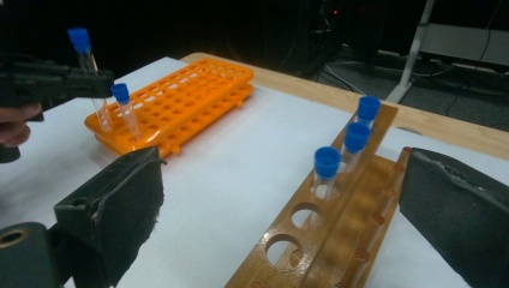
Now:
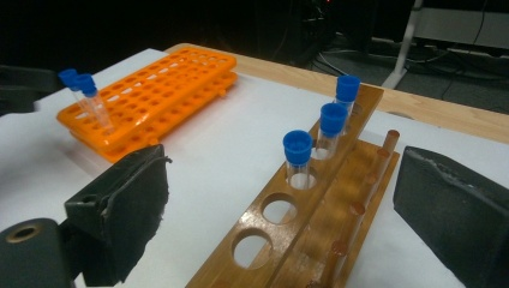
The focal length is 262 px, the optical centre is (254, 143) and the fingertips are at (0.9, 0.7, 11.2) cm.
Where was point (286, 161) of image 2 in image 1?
[315, 174]
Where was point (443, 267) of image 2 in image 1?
[452, 271]
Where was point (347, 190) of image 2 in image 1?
[362, 201]
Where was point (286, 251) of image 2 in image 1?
[316, 255]
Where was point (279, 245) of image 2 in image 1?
[308, 249]
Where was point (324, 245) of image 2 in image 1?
[342, 252]
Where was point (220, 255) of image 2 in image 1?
[255, 257]
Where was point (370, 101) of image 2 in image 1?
[386, 119]
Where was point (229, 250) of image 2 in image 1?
[263, 253]
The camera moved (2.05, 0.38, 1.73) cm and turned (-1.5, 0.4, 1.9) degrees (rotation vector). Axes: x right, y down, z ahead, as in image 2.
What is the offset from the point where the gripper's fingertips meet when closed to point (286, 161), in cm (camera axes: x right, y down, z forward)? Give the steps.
Match in image 1: (315, 174)
Lens distortion: small
With the camera's turn undone = (315, 174) rotated by (1.5, -0.4, -1.9) degrees = (314, 165)
Shift in x = 314 - 286 = 28 px
Pixels from centre = 314 - 254 = 60 px
Depth = (focal length · move right - pixels from centre · move ahead) / shift = (262 · 2.05 - 60 · 1.73) / 28 = (537.1 - 103.8) / 28 = 433.3 / 28 = 15.5 cm
Right of the camera = (x - centre x) · depth / focal length = (286 - 254) · 15.5 / 262 = 1.9 cm
Down from the camera = (y - centre y) · depth / focal length = (161 - 143) · 15.5 / 262 = 1.1 cm
Offset = (right, down, depth) - fingertips = (1.9, 1.1, 15.5) - (0.9, 0.7, 11.2) = (1.0, 0.4, 4.3) cm
Between the fingers? no
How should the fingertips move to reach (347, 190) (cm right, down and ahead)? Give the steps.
Match in image 1: (362, 201)
Lens distortion: small
With the camera's turn undone = (362, 201) rotated by (1.5, -0.4, -1.9) degrees = (361, 190)
Shift in x = 361 - 347 = 14 px
Pixels from centre = 361 - 254 = 107 px
Depth = (focal length · move right - pixels from centre · move ahead) / shift = (262 · 2.05 - 107 · 1.73) / 14 = (537.1 - 185.11) / 14 = 351.99 / 14 = 25.1 cm
Right of the camera = (x - centre x) · depth / focal length = (347 - 254) · 25.1 / 262 = 8.9 cm
Down from the camera = (y - centre y) · depth / focal length = (190 - 143) · 25.1 / 262 = 4.5 cm
Offset = (right, down, depth) - fingertips = (8.9, 4.5, 25.1) - (0.9, 0.7, 11.2) = (8.0, 3.8, 13.9) cm
Between the fingers? no
